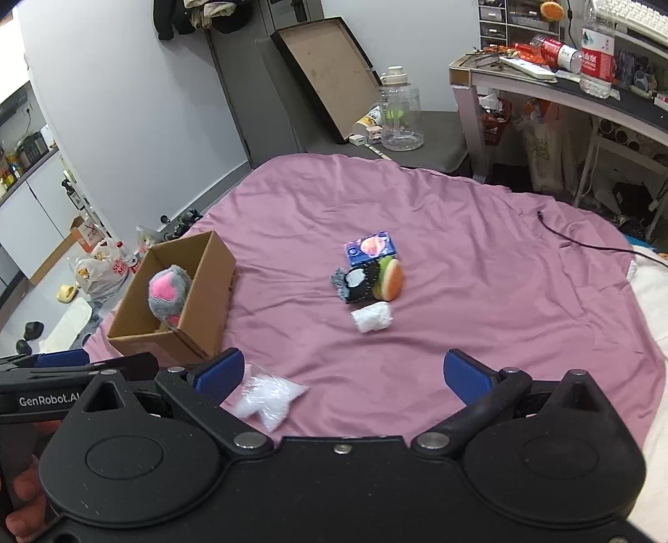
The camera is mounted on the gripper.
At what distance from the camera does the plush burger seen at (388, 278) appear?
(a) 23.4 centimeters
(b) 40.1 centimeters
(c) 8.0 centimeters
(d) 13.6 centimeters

b

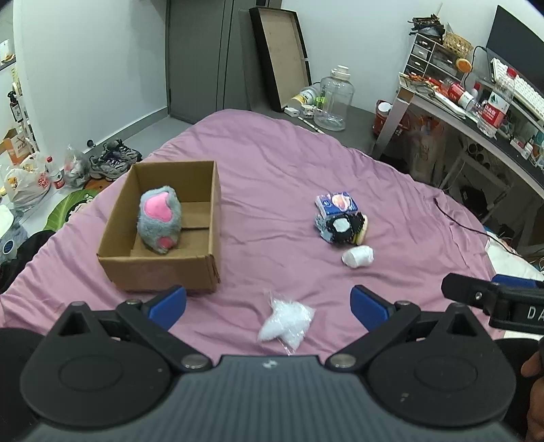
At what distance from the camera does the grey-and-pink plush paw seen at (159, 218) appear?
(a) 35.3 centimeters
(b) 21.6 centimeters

a

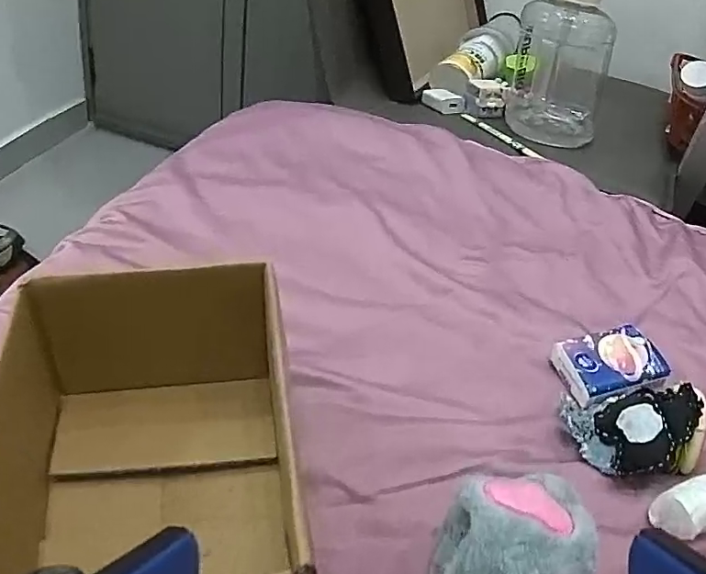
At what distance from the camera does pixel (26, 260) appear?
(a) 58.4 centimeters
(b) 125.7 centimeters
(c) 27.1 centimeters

b

